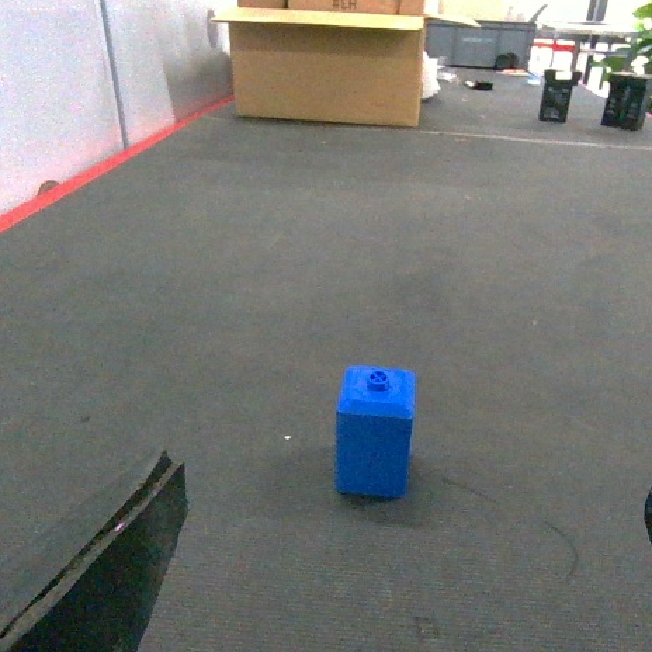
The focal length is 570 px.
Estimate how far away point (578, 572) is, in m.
0.315
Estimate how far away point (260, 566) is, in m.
0.312
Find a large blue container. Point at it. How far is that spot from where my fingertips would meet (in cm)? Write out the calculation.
Where the fingertips would meet: pixel (422, 455), depth ≈ 10.0 cm
Large blue container: pixel (375, 409), depth ≈ 32.6 cm
Ahead = object depth - fingertip depth = 32.6 - 10.0 = 22.6 cm
Right of the fingertips ≈ -0.7 cm
Down from the fingertips ≈ 2.5 cm
Total distance = √(ahead² + right² + down²) = √(22.6² + (-0.7)² + 2.5²) = 22.7 cm
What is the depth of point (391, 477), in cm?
34.9
